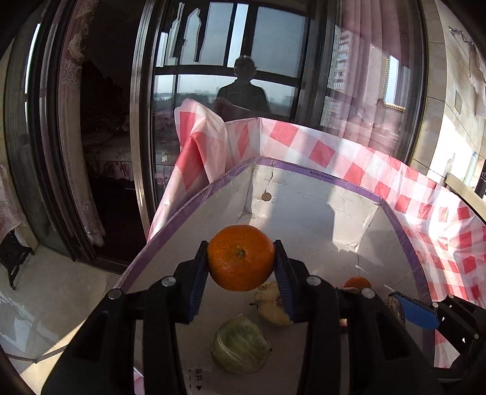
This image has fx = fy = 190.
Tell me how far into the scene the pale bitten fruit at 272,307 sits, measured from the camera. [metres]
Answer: Maybe 0.180 m.
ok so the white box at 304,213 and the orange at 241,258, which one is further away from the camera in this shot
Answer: The white box sits farther back.
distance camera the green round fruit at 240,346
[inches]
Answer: I'd say 5.3 in.
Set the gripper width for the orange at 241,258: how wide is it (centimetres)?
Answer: About 3.8 cm, judging by the image.
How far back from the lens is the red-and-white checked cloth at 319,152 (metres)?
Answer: Roughly 0.442 m.
